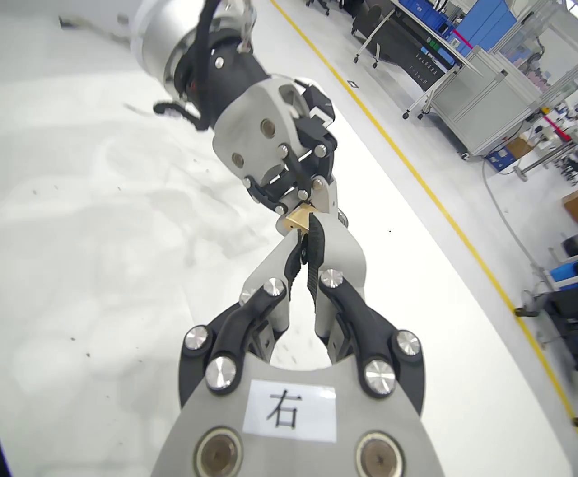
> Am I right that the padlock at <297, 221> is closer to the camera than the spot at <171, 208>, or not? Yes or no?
yes
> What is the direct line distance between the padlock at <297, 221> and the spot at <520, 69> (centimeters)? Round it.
354 cm
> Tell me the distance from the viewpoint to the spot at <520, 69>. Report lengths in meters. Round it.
2.09 m
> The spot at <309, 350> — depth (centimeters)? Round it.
24 cm
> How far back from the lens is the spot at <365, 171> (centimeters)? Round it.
43 cm
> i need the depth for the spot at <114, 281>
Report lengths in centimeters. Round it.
21 cm
